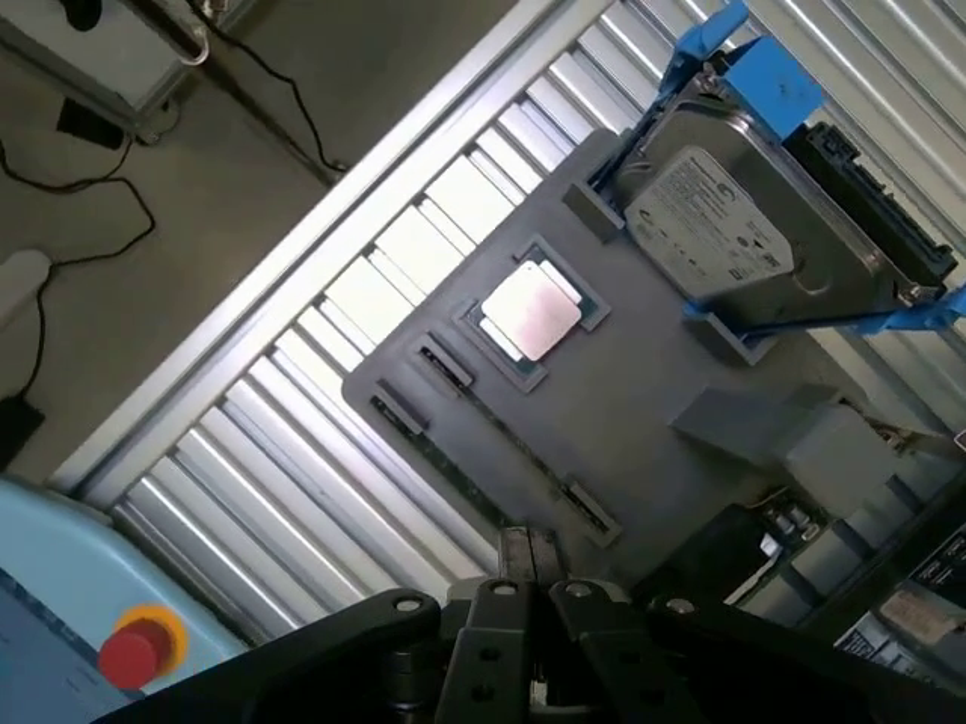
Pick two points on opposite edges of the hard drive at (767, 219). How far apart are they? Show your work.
Real size ≈ 10.1 cm
Opposite edges: (660, 108), (861, 316)
Size in the image = √((861 - 660)² + (316 - 108)²) = 289 px
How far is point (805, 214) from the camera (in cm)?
18.5
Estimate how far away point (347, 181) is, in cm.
32.9
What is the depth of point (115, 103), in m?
0.981
